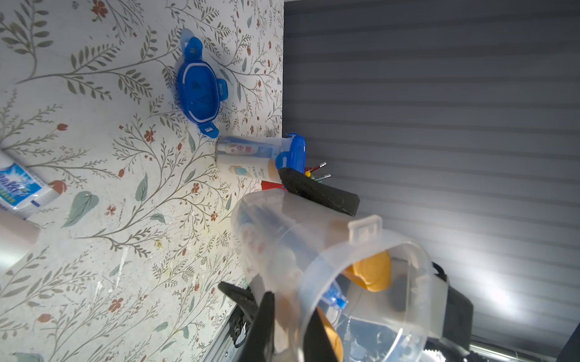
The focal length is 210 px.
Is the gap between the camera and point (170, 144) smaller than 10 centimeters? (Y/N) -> N
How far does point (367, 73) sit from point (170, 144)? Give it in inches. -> 22.8 inches
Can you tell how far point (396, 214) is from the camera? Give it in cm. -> 71.8 centimeters
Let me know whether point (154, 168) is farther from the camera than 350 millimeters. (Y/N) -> N
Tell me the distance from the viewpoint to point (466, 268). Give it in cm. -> 70.2 centimeters
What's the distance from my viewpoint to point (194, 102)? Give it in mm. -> 311 millimeters
